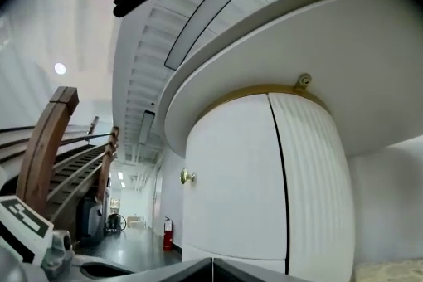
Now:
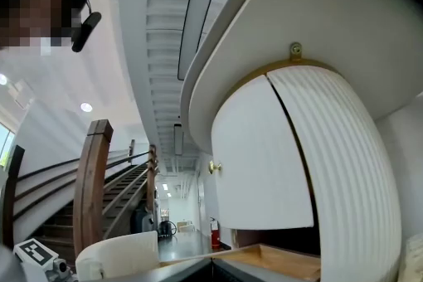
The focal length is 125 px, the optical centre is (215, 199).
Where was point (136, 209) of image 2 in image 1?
[85, 197]
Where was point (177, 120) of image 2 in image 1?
[149, 107]
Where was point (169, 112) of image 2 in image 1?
[144, 97]
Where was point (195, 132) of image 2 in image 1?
[170, 128]
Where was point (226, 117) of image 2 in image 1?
[213, 123]
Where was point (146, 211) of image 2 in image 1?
[95, 200]
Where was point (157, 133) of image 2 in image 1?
[124, 115]
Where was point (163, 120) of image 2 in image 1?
[135, 103]
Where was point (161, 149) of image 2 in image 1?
[124, 134]
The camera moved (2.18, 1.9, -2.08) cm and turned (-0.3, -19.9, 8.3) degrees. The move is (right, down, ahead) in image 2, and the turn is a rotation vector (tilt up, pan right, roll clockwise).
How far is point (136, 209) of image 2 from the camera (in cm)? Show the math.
Match in image 1: (85, 197)
Lens distortion: too large to triangulate
Estimated depth ~ 195.4 cm
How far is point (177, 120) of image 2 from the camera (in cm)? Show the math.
Match in image 1: (149, 107)
Lens distortion: too large to triangulate
Estimated depth ~ 249.5 cm
